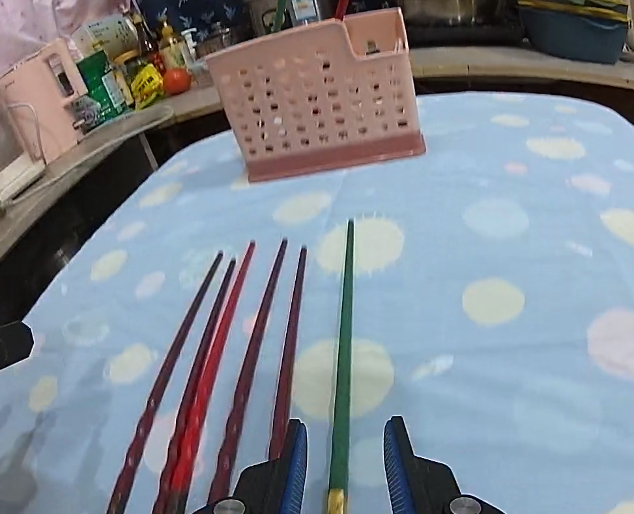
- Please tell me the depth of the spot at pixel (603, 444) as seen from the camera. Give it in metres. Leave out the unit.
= 0.125
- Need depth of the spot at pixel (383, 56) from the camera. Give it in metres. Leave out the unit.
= 0.325
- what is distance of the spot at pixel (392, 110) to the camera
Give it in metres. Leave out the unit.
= 0.360
